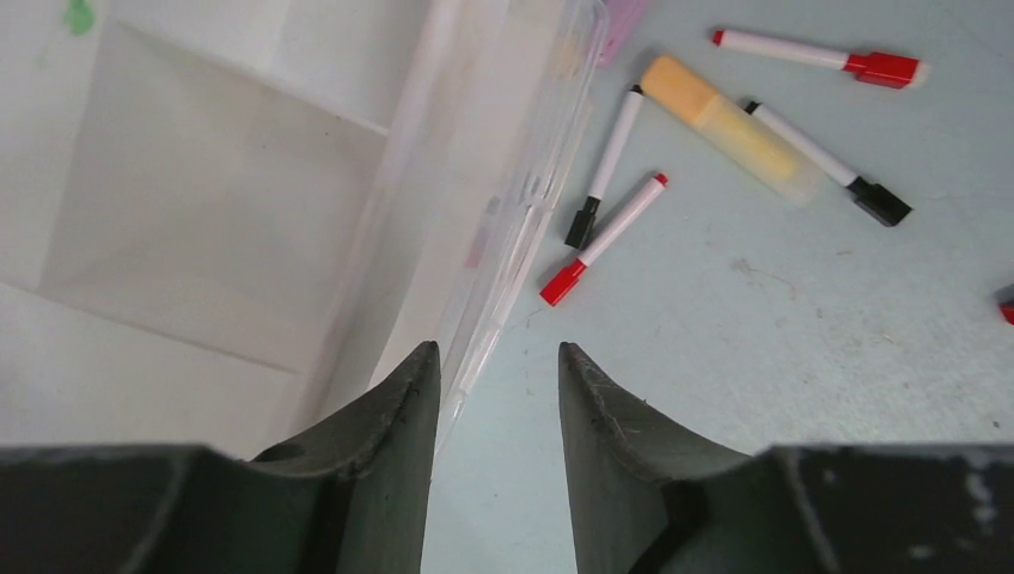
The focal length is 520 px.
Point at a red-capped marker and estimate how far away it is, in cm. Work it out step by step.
Position in the image: (568, 275)
Opposite edges: (545, 300), (666, 178)
Size in the image = √((666 - 545)² + (300 - 178)²) = 172 px
Physical size ≈ 10.5 cm
Distance from the camera = focal length × physical size / size in the image = 520 × 10.5 / 172 = 31.7 cm
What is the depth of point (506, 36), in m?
0.298
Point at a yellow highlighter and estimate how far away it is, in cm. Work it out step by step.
Position in the image: (673, 86)
Opposite edges: (650, 68), (814, 191)
Size in the image = √((814 - 650)² + (191 - 68)²) = 205 px
Physical size ≈ 11.7 cm
Distance from the camera = focal length × physical size / size in the image = 520 × 11.7 / 205 = 29.7 cm
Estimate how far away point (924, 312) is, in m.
0.289
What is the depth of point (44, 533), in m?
0.030
